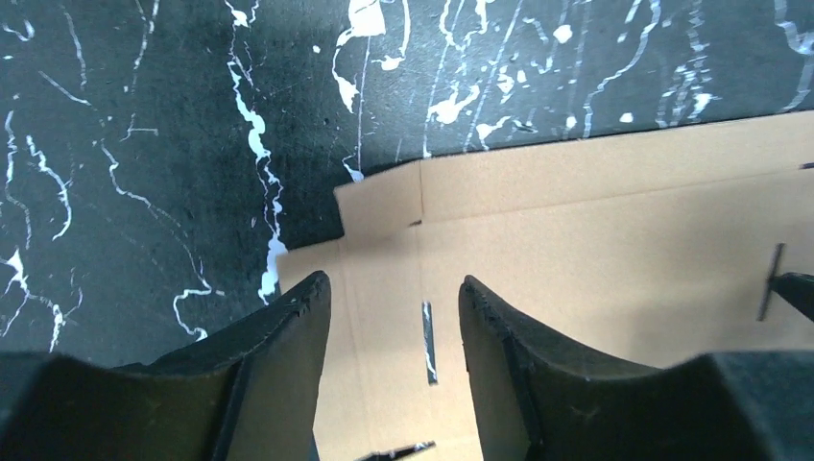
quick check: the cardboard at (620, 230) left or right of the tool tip Right.
